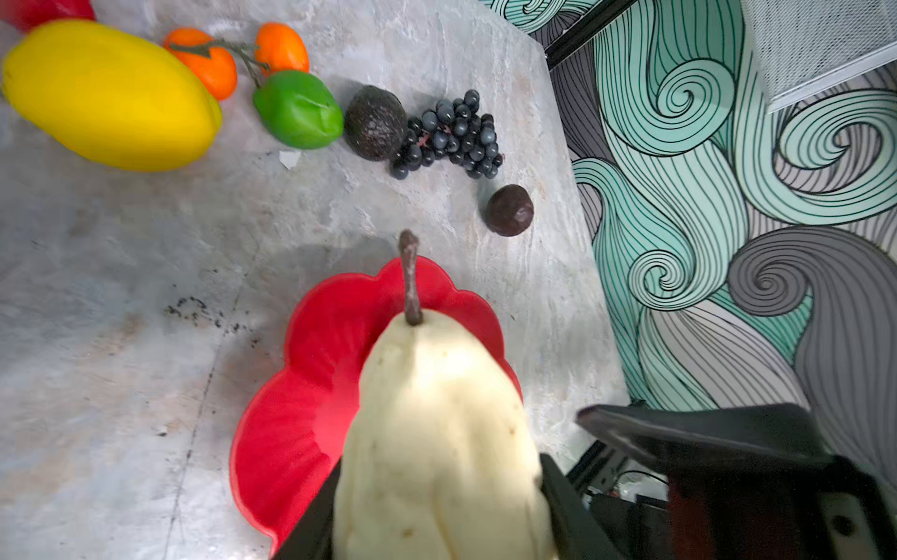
Would a gripper starting at the left edge of the image have more or less risk of hitting the red flower-rimmed fruit bowl seen at (300, 413) than one at the right edge?
[A] more
[B] less
Answer: A
If you cropped rows off the top of the photo one at a time, which of the dark fruit seen at (509, 208) or the dark avocado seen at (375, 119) would disappear first?
[A] the dark avocado
[B] the dark fruit
Answer: A
With scissors working up from the picture's bottom, which of the dark fruit seen at (509, 208) or the dark avocado do they reach first?
[A] the dark avocado
[B] the dark fruit
Answer: B
